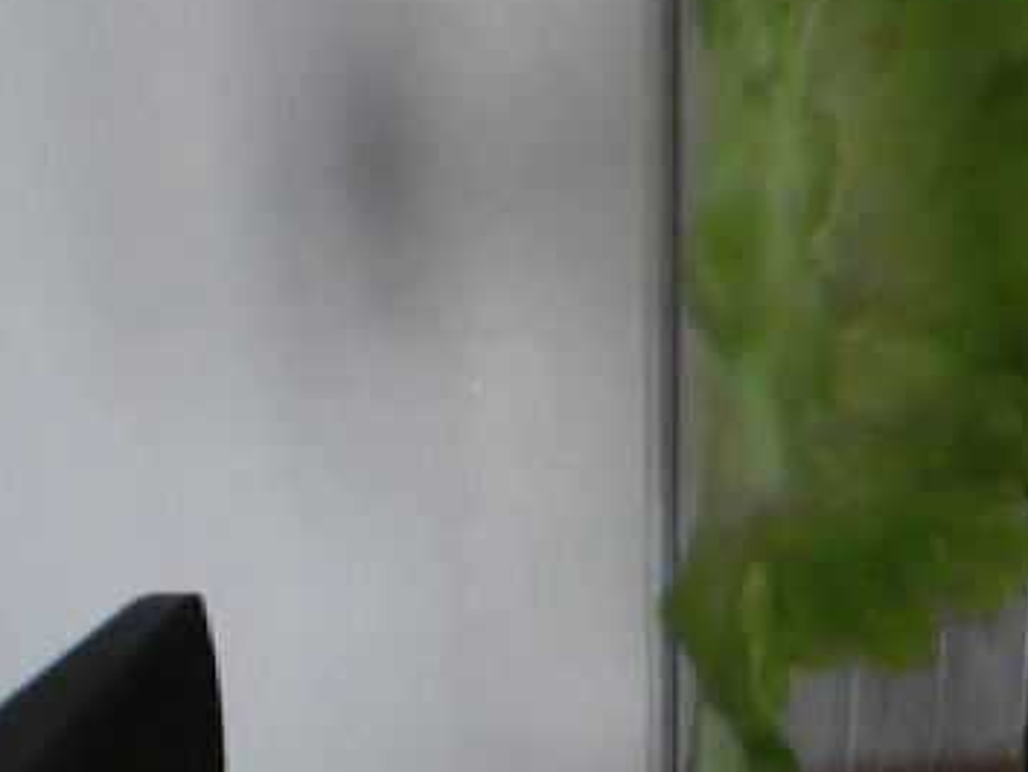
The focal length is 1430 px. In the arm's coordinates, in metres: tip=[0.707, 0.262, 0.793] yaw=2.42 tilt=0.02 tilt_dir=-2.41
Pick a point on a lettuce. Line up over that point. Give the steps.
Lettuce: pixel (904, 289)
Where the gripper would land: (611, 400)
Error right in the image ≈ 0.034 m
Error up in the image ≈ 0.018 m
Image right, in the arm's axes = (cos(yaw), sin(yaw)) = (cos(2.42), sin(2.42)) = (-0.751, 0.661)
Image up, in the arm's axes = (-sin(yaw), cos(yaw)) = (-0.661, -0.751)
Move = error right × image right + error up × image up = 0.034 × (-0.751, 0.661) + 0.018 × (-0.661, -0.751) = (-0.037, 0.009) m
Goal = tip + move = (0.707, 0.262) + (-0.037, 0.009) = (0.670, 0.271) m
Length of the move = √((-0.037)² + 0.009²) = 0.038 m
Lined up before the move (within 0.02 m)? 0.038 ≥ 0.02, so no
